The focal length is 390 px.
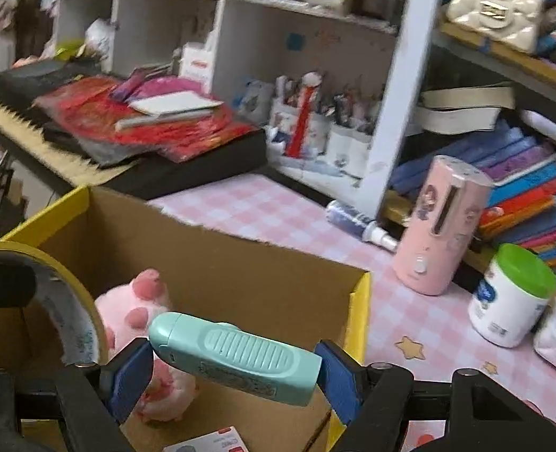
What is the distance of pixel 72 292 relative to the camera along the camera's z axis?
0.165 meters

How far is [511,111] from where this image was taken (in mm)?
521

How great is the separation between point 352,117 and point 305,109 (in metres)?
0.203

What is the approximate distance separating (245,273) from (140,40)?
3.233 feet

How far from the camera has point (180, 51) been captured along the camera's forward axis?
3.399 feet

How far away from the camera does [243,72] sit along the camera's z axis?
2.789ft

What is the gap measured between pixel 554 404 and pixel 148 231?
49.3 centimetres

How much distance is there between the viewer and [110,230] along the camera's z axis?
1.035ft

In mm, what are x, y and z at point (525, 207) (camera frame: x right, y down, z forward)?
(380, -34, 521)

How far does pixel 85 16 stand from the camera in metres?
1.138

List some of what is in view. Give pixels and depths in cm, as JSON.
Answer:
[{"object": "box", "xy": [357, 309], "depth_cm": 25.7}, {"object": "tape roll", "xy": [78, 312], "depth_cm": 16.9}, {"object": "pig", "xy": [140, 309], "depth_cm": 25.8}]

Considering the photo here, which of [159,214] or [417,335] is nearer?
[159,214]

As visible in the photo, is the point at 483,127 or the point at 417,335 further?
the point at 483,127

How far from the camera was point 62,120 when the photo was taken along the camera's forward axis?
1.978ft

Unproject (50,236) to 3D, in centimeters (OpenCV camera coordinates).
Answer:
(-17.2, 0.6, 26.7)

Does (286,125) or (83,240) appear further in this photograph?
(286,125)

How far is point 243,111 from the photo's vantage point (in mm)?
855

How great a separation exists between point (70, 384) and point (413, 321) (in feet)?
1.402
